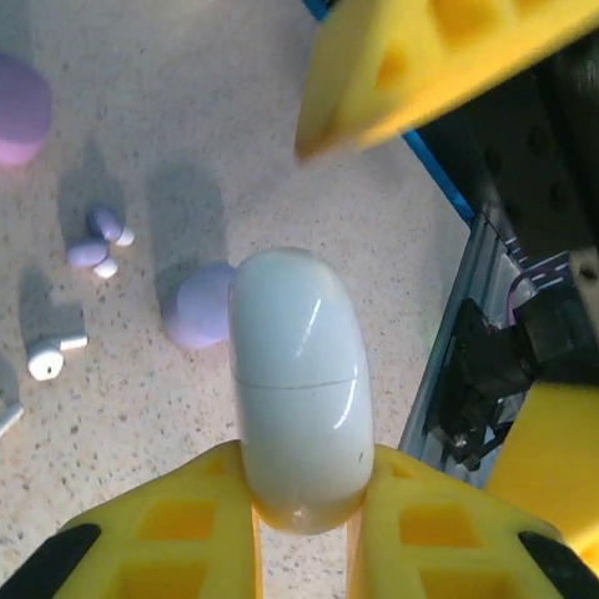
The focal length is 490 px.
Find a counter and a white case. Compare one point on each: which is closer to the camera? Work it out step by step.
Counter: pixel (226, 137), depth ~ 38.8 cm
White case: pixel (298, 374), depth ~ 6.5 cm
Compare the depths: 6.5 < 38.8
Closer: white case
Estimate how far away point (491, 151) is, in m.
0.138
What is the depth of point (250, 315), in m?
0.070
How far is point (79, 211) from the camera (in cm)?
27.5
